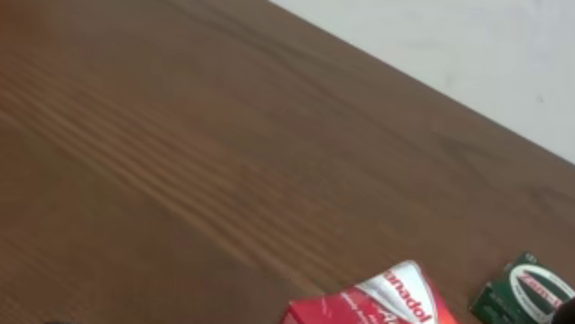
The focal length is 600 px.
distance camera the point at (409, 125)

0.537 m

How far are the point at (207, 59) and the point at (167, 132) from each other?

0.121 m

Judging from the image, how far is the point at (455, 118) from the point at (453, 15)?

0.103 m

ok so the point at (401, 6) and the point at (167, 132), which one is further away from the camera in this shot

the point at (401, 6)

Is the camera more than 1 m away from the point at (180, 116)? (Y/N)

N

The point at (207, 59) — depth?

0.515 m

